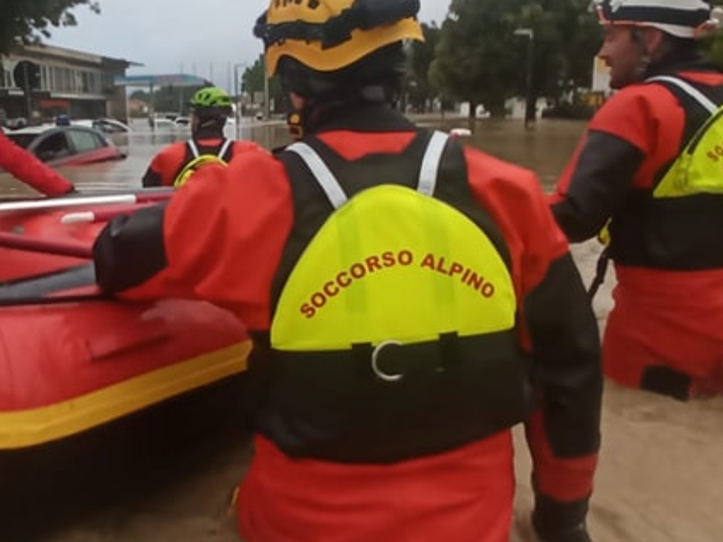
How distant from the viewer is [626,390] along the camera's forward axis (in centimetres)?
341

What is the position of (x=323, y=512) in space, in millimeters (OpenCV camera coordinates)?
(-89, 499, 1795)

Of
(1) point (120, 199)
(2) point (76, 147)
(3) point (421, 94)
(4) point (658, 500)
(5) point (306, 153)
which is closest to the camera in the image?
(5) point (306, 153)

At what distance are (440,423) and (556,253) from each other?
1.44 ft

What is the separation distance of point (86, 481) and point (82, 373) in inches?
11.6

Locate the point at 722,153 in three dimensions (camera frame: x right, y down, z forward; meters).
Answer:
(1.17, -0.40, 3.05)

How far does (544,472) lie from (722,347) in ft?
4.52

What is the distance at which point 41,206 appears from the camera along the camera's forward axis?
3.09 meters

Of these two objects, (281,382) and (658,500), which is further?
(658,500)

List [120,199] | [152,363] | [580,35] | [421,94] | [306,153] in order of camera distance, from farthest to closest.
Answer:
[421,94]
[580,35]
[120,199]
[152,363]
[306,153]

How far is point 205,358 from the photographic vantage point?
7.57 feet

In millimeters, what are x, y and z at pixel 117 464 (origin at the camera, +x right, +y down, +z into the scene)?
(-630, 494, 2109)

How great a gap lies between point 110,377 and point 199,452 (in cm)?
58

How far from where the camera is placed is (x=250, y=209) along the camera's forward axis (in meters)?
1.62

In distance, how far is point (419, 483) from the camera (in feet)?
5.80

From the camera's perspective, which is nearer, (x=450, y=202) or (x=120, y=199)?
(x=450, y=202)

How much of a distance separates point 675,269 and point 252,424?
1866 millimetres

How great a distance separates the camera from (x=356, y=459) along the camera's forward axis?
67.9 inches

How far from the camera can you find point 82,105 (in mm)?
59053

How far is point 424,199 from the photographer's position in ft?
5.35

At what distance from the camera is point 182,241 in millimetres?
1670

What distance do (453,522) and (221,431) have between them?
97 centimetres

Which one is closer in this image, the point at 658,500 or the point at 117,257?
the point at 117,257
